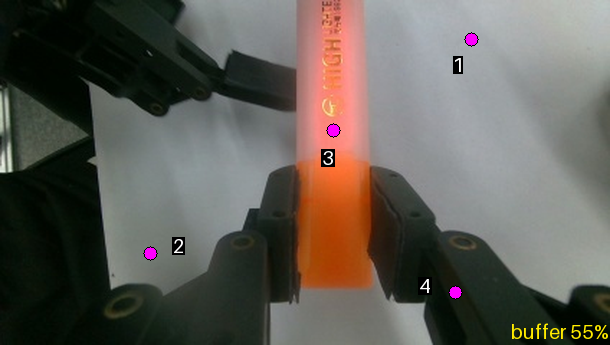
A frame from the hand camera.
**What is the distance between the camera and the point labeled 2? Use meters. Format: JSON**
{"result_m": 0.164}

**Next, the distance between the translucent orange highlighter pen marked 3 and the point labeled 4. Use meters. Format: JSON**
{"result_m": 0.048}

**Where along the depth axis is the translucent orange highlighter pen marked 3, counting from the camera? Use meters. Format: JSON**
{"result_m": 0.084}

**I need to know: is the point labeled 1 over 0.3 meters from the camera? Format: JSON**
{"result": false}

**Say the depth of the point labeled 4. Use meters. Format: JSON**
{"result_m": 0.057}

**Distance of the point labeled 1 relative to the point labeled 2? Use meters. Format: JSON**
{"result_m": 0.206}

